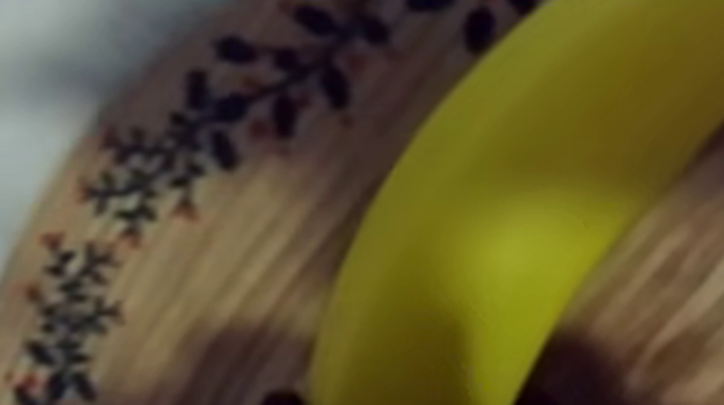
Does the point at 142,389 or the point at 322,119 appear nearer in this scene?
the point at 322,119

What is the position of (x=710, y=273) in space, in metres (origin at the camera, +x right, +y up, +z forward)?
(0.069, -0.013, 0.145)

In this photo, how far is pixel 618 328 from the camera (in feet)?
0.50

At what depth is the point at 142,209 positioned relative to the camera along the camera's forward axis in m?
0.17

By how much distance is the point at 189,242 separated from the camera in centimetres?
16.6

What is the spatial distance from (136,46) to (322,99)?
0.05m

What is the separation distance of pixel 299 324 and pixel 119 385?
0.160 feet

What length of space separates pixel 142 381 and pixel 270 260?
0.04 m

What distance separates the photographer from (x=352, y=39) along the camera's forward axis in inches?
5.76

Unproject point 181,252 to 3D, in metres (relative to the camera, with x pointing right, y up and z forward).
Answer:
(-0.039, -0.011, 0.168)

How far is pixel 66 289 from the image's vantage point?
0.17 metres

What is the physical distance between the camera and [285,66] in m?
0.15

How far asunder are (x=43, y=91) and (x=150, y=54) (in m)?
0.03

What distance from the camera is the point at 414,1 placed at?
0.14 metres

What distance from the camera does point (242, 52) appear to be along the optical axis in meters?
0.15

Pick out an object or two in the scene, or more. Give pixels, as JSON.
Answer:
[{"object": "banana", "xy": [545, 223]}]

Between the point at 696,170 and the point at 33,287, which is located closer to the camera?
the point at 696,170
